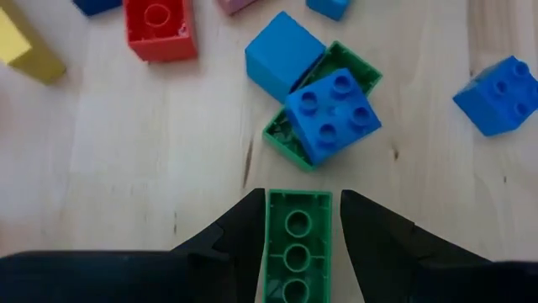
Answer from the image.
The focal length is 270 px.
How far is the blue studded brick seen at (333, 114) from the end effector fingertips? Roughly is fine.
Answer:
4cm
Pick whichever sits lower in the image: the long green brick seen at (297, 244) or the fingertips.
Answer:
the long green brick seen at (297, 244)
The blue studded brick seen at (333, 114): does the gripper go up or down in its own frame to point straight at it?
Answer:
up
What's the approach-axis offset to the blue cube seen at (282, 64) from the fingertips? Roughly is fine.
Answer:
4cm
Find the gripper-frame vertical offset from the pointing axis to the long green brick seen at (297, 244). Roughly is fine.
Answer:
down 3cm
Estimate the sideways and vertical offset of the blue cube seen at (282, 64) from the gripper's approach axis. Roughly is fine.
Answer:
left 1cm, up 5cm
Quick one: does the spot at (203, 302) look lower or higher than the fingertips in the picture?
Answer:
lower
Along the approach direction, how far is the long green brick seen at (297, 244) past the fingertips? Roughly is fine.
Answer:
1cm
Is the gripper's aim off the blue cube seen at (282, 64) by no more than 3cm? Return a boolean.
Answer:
false
